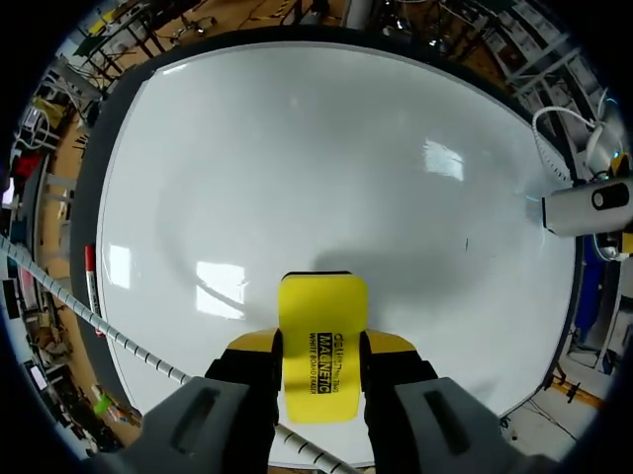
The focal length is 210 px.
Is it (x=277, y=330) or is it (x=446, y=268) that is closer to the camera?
(x=277, y=330)

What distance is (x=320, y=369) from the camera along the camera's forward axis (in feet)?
0.314

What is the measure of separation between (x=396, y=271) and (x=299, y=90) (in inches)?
7.86

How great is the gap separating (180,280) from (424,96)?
0.327 m

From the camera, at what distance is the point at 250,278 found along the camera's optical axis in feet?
0.544

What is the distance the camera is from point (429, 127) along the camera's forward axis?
17.5cm

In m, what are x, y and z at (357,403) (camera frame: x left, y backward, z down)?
(-0.021, -0.094, 0.095)

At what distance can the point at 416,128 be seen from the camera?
0.174 metres

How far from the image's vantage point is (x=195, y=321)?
0.533ft

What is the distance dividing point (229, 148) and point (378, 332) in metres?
0.189

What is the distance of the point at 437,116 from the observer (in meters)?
0.176

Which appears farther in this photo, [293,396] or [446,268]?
[446,268]

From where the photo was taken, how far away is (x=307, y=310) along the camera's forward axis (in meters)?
0.100

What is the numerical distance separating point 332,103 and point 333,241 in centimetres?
13.6

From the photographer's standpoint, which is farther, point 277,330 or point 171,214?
point 171,214

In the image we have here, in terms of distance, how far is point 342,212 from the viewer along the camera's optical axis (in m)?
0.170

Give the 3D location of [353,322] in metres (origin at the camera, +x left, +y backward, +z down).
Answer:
(-0.016, -0.099, 0.041)

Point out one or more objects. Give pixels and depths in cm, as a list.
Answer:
- eraser (322, 305): 10.0 cm
